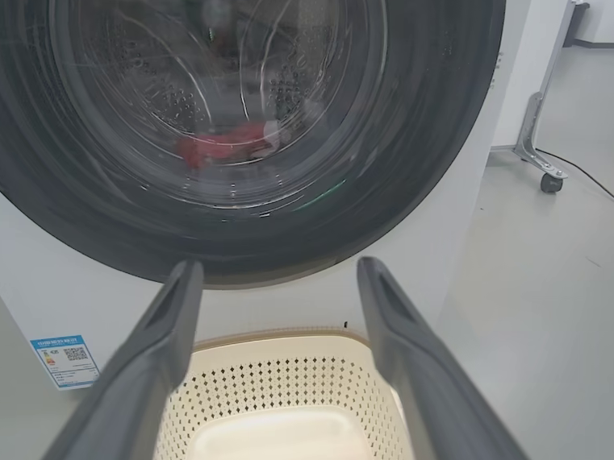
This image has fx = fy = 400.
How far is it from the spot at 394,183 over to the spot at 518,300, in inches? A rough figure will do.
Roughly 22 in in a straight line.
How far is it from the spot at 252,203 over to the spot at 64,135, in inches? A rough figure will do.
Roughly 7 in in a straight line.
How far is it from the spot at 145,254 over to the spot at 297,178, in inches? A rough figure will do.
Roughly 7 in in a straight line.
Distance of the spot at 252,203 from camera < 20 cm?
no
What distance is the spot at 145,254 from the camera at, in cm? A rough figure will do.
38 cm or so.
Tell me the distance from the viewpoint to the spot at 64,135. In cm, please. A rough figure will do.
I'd estimate 32 cm.
